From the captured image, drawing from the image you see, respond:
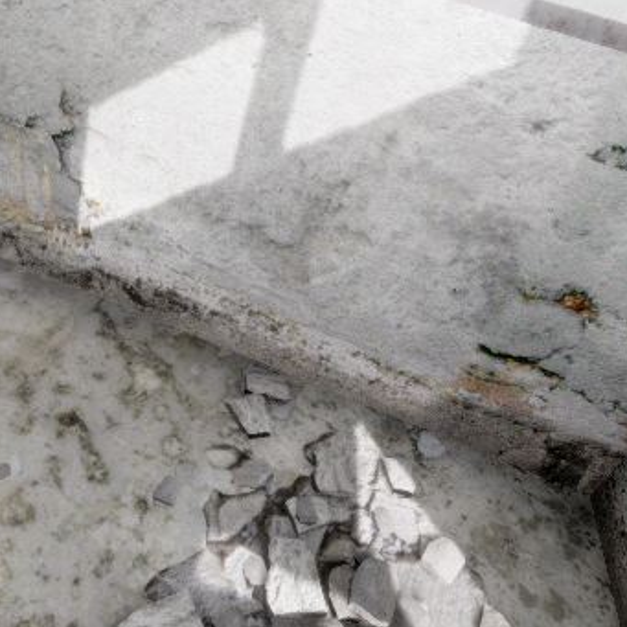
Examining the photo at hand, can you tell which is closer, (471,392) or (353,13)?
(353,13)

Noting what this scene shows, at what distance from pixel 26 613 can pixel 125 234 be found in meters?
2.21

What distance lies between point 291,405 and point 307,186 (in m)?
1.49

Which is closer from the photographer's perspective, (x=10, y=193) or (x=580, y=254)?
(x=580, y=254)

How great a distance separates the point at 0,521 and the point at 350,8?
10.0 ft

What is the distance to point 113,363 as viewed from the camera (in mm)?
3835

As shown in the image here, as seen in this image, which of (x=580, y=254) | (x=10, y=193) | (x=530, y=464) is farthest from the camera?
(x=530, y=464)

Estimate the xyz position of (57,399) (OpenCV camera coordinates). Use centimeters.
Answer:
(-154, 50, 349)

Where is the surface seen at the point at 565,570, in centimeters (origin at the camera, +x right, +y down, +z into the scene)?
(140, 142, 379)

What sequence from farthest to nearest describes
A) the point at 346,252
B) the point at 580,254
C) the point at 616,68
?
the point at 346,252
the point at 580,254
the point at 616,68

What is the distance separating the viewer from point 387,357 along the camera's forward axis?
4010 millimetres

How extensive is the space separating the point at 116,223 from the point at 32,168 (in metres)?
0.69

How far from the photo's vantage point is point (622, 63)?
9.03ft

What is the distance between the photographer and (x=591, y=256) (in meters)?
3.33

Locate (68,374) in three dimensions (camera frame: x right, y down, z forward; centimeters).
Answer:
(-155, 36, 366)

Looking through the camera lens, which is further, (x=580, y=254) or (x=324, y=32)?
(x=580, y=254)

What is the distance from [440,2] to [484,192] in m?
1.02

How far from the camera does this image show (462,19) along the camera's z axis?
108 inches

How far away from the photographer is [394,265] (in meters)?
3.60

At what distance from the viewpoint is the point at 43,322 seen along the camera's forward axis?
390 cm

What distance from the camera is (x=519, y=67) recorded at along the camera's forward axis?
2.84m

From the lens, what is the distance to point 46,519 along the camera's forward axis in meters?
2.97

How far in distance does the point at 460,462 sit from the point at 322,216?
1892 mm
